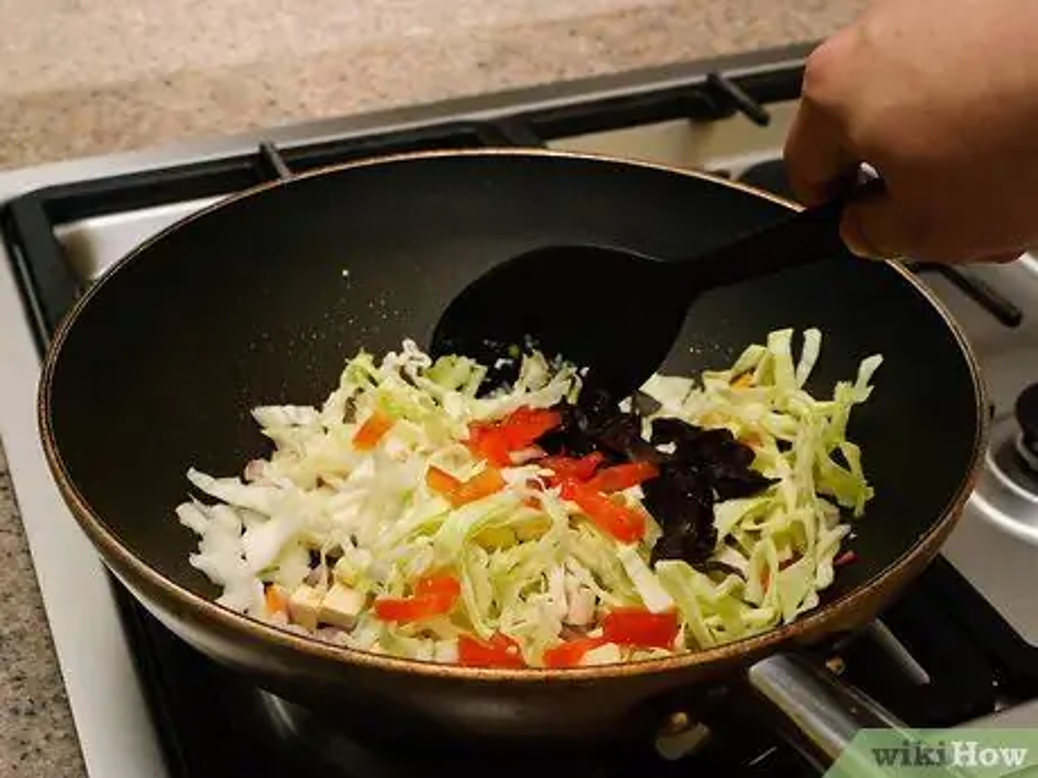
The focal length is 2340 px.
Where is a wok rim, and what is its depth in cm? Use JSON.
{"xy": [443, 668], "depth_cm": 63.6}
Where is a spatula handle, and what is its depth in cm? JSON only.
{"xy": [779, 244], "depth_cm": 77.7}
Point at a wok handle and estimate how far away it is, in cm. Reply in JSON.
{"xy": [820, 711], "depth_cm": 63.2}
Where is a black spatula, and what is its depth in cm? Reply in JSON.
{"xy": [621, 294], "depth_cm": 83.7}
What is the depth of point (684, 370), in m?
0.881
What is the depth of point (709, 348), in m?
0.882
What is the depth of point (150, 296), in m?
0.812
